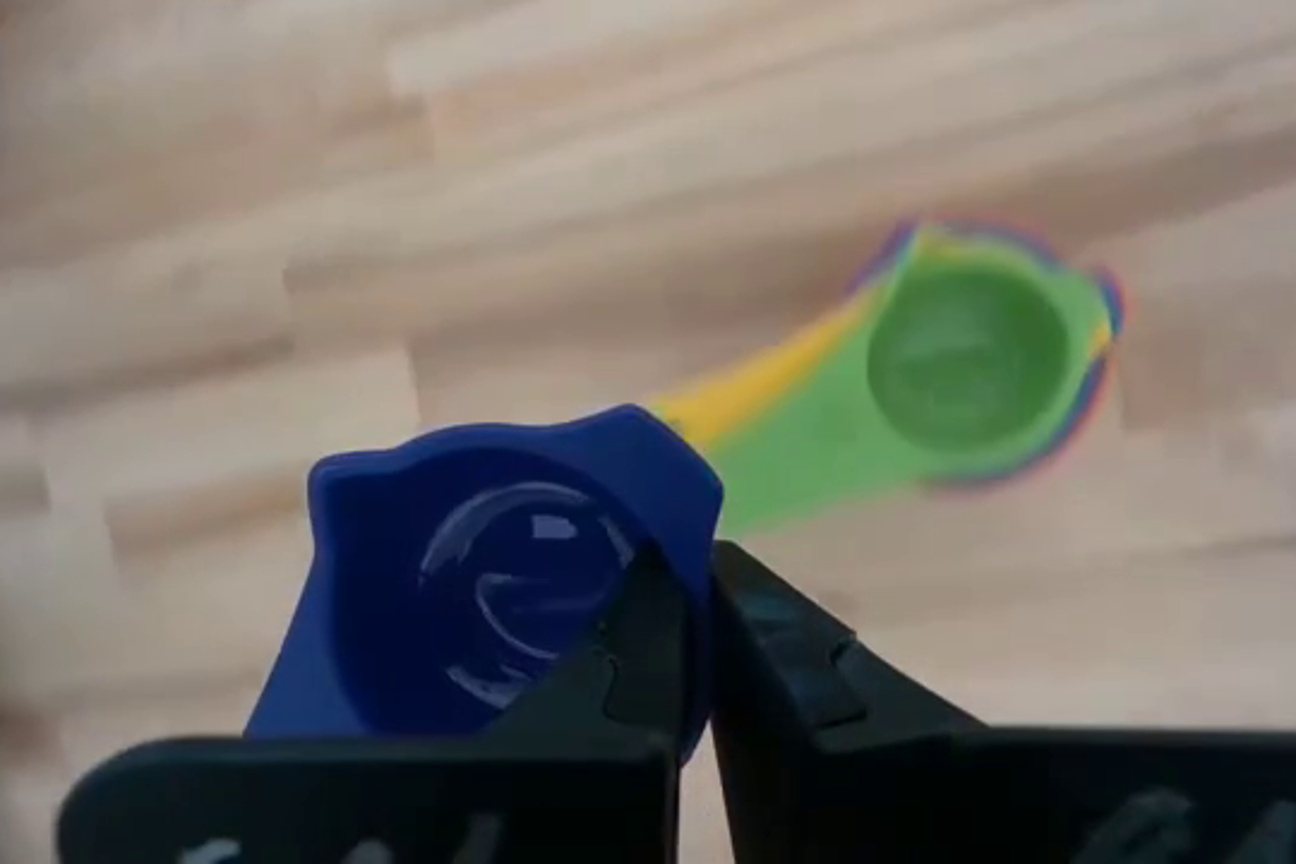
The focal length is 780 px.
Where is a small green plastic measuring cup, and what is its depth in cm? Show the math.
Position in the image: (939, 394)
Edge pixels: (880, 276), (928, 479)
Apparent span = sqrt((928 - 880)^2 + (479 - 276)^2) = 209 px
Physical span: about 6.1 cm
Depth = focal length * physical span / apparent span = 780 * 6.1 / 209 = 22.8 cm
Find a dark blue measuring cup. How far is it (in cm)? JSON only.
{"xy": [486, 524], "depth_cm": 11.6}
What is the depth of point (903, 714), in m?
0.061
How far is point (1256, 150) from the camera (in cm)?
25.8
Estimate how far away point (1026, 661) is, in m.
0.293
